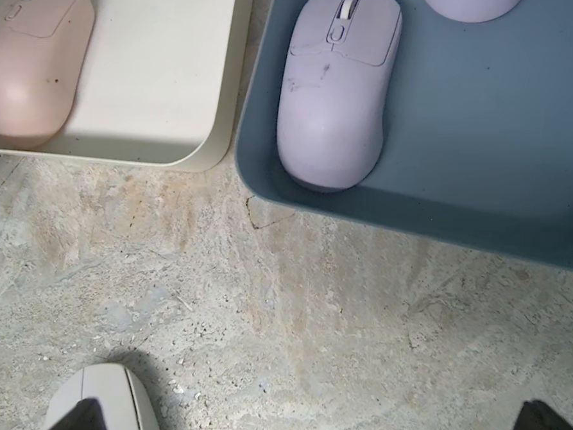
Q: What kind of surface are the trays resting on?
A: The trays are on a mottled beige and grey surface that looks like worn stone.
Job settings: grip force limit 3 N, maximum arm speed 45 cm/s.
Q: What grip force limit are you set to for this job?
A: My grip force limit for this job is 3 N.
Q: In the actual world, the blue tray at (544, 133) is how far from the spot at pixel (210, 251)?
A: 195 mm
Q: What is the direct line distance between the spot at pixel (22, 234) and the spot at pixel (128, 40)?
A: 138 mm
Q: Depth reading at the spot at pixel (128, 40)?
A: 292 mm
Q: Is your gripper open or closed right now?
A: My gripper is open, with its two dark fingertips spread far apart.
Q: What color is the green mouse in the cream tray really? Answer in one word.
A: Pink
